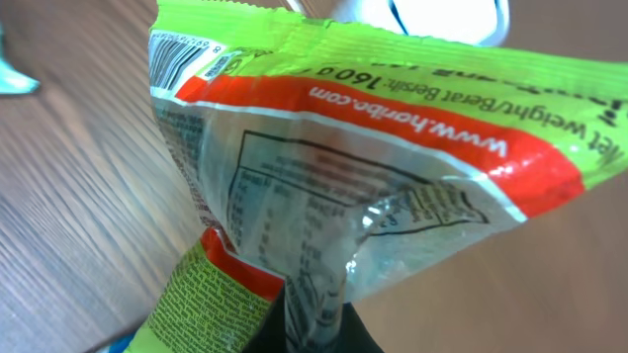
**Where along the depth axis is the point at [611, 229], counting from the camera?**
Looks like 40 centimetres.

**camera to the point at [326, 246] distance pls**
7 centimetres.

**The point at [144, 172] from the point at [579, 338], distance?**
Somewhere around 53 centimetres.

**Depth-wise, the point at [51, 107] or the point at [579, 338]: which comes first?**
The point at [51, 107], by the look of it.

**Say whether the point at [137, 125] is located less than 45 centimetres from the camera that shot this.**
Yes.

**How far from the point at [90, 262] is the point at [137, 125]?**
About 11 centimetres.

